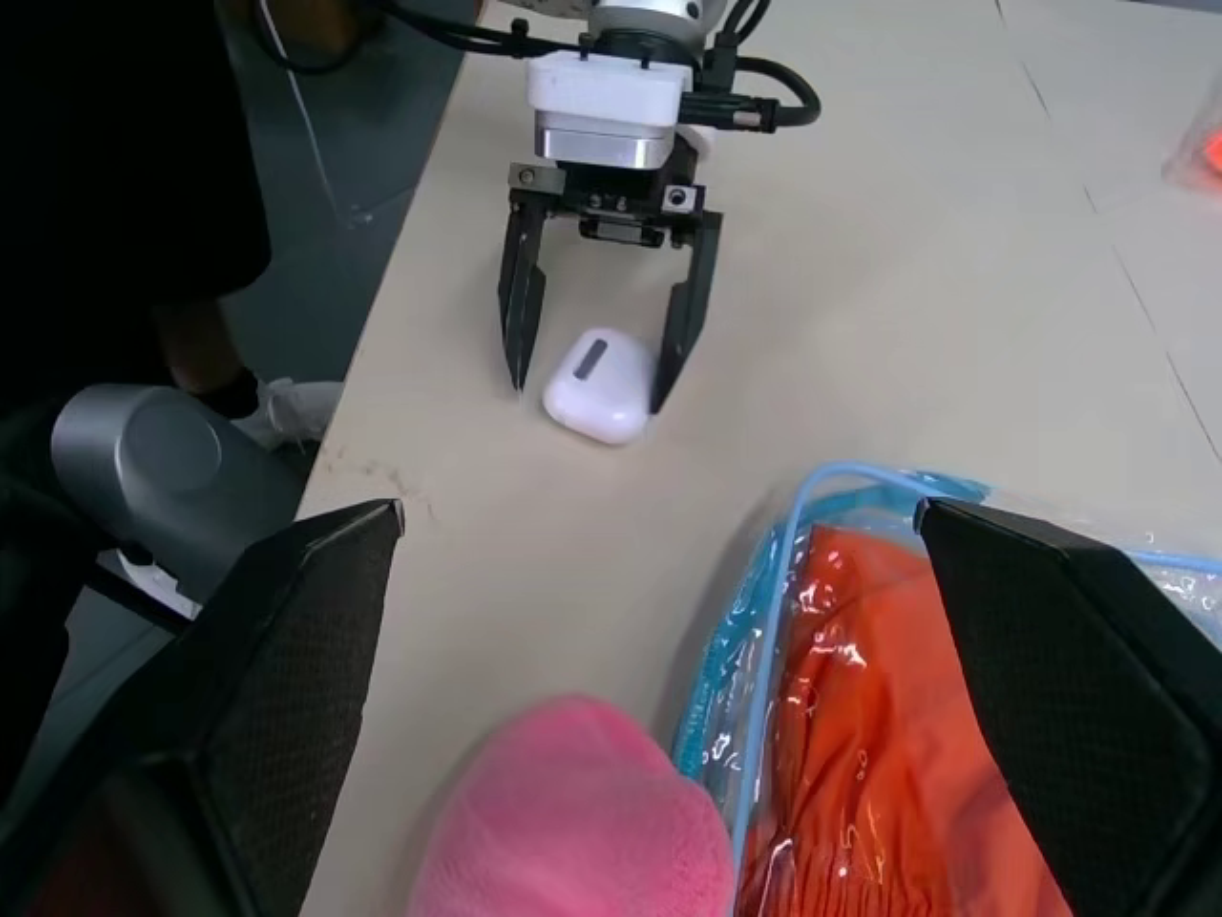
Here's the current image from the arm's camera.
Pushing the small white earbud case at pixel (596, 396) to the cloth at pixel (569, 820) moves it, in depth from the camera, closer
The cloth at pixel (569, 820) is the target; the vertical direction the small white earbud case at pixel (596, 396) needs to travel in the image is down.
